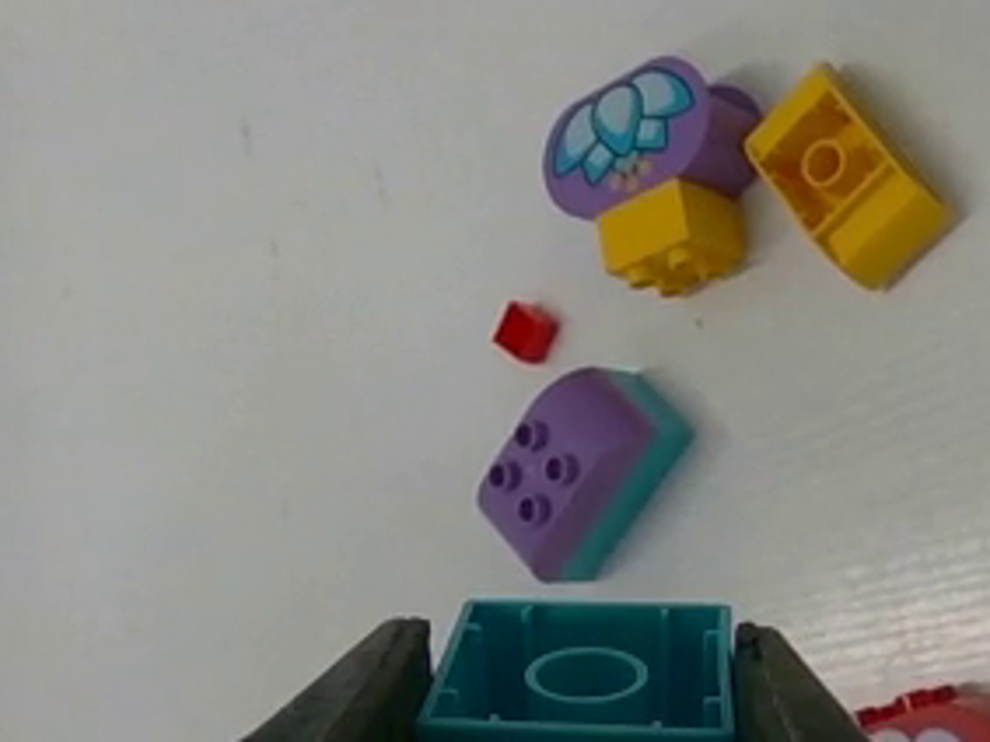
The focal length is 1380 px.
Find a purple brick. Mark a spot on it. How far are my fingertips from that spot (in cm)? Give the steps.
Where the fingertips would meet: at (578, 663), depth ≈ 14.9 cm
Purple brick: at (652, 127), depth ≈ 40.6 cm
Forward = object depth − fingertip depth = 40.6 − 14.9 = 25.7 cm
Right of the fingertips ≈ 1.2 cm
Down from the fingertips ≈ -12.5 cm
Straight-line distance = √(forward² + right² + down²) = √(25.7² + 1.2² + (-12.5)²) = 28.6 cm
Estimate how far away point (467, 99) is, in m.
0.495
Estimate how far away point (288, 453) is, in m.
0.545
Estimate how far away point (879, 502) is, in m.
0.390
